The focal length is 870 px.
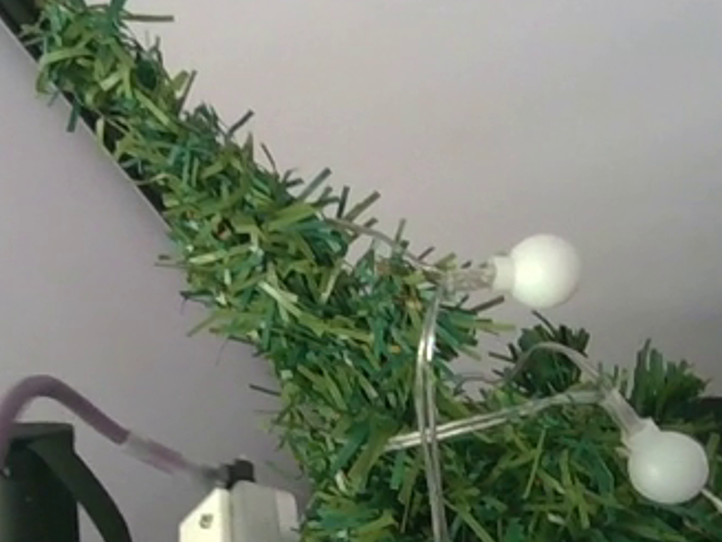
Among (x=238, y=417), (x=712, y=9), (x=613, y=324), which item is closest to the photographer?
(x=712, y=9)

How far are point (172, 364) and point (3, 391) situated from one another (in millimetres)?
177

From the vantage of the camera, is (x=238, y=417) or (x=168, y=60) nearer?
(x=168, y=60)

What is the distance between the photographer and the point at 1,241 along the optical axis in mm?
720

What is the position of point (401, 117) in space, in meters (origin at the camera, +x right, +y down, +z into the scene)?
(0.027, -0.108, 0.652)

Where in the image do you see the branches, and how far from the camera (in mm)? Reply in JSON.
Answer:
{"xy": [489, 505], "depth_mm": 203}

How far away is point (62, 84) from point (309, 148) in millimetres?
526

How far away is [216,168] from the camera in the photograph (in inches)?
8.00

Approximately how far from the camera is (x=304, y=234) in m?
0.21

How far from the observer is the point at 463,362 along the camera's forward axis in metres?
0.20

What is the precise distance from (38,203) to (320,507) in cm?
60.8

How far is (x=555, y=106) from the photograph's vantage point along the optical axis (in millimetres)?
588

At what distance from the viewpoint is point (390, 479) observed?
0.21 metres

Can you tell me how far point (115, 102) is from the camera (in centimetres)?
20.4

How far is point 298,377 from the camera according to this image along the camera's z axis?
0.21 m

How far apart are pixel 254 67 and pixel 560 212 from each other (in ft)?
0.84

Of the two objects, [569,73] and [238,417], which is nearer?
[569,73]

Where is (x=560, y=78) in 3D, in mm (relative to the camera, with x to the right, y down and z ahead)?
(119, -116, 573)
